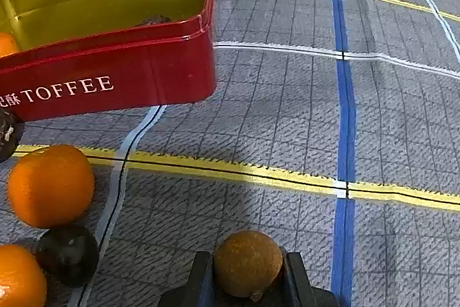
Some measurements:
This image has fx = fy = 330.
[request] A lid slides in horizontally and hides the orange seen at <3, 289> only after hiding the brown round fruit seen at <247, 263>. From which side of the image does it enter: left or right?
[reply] Right.
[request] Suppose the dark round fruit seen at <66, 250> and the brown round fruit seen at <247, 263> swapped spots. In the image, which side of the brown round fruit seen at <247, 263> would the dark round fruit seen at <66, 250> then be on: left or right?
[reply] Right.
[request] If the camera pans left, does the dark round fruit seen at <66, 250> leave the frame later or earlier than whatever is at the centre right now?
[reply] Later.
